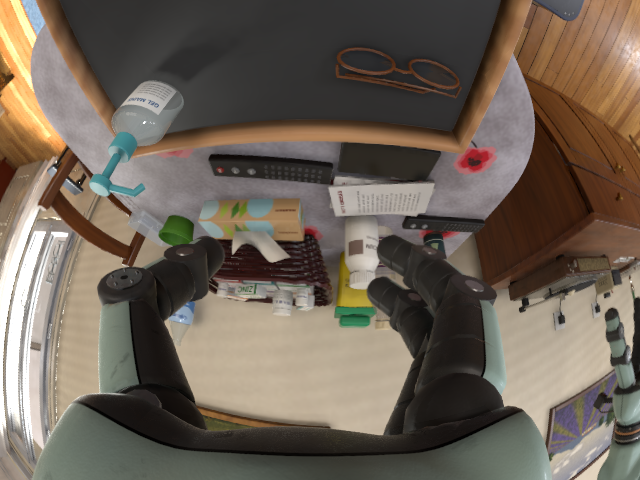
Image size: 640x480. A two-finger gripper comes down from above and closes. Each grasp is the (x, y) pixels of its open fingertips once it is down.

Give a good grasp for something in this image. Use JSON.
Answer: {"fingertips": [[268, 181], [272, 146]]}

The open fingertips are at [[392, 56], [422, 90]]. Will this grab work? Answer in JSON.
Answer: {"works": false, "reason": "slips"}

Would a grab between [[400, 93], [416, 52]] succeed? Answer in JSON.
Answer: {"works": true}

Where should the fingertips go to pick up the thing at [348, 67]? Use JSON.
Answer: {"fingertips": [[393, 91], [402, 49]]}

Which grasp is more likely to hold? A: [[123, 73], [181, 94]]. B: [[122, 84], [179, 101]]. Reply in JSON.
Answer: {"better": "B", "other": "slips"}

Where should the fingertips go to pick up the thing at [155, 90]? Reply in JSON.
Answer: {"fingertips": [[129, 83], [172, 106]]}

